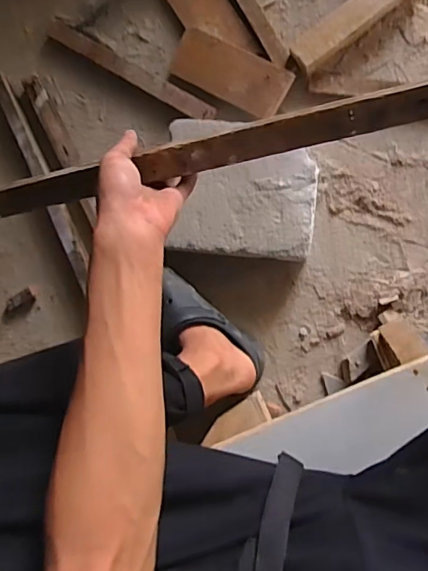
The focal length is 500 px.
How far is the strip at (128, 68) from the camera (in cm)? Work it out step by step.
Opposite edges: (50, 25), (211, 118)
Physical size ≈ 31.7 cm
Size in pixels = sqrt((211 - 50)^2 + (118 - 25)^2) = 186 px
Distance = focal length * physical size / size in pixels = 500 * 31.7 / 186 = 85.2 cm
